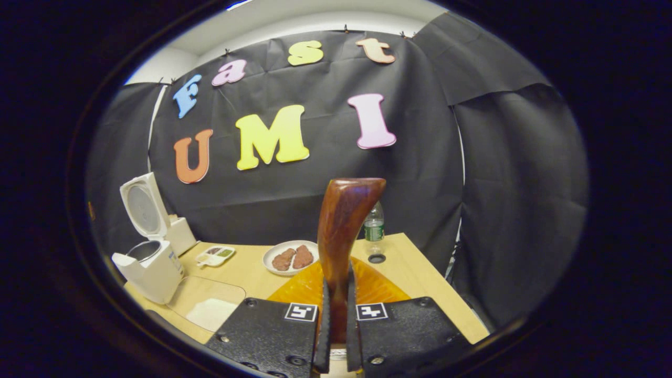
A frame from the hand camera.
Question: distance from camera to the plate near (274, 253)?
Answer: Approx. 0.524 m

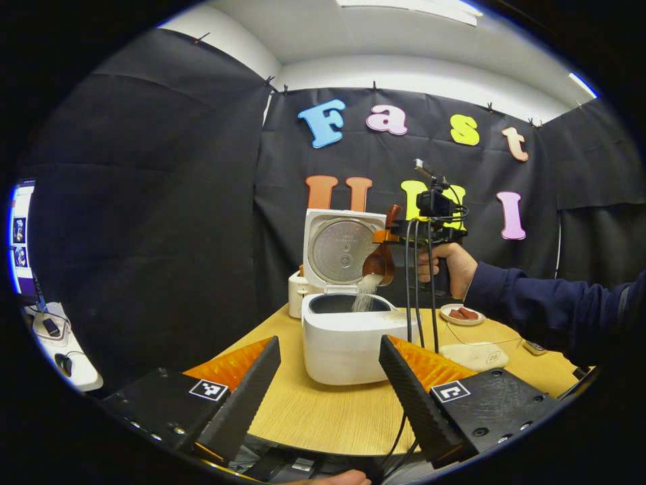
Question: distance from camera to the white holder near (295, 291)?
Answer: Approx. 0.669 m

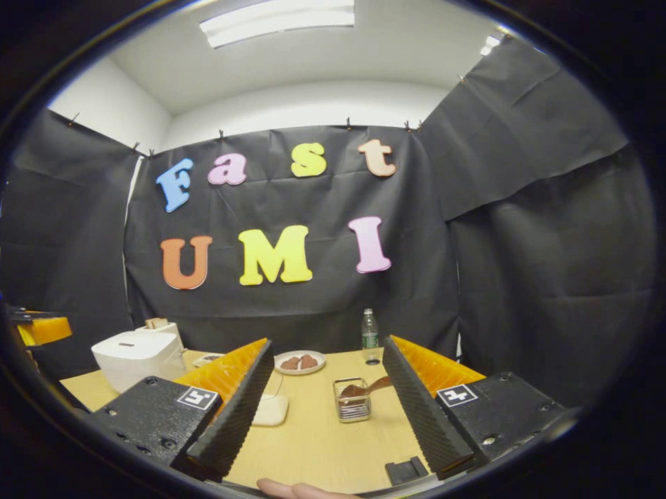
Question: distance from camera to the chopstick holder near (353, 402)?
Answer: Approx. 0.358 m

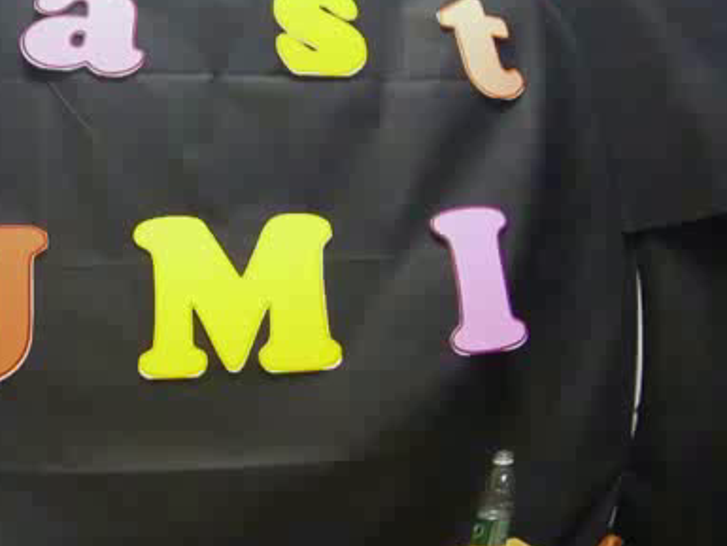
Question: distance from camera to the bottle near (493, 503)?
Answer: Approx. 0.847 m

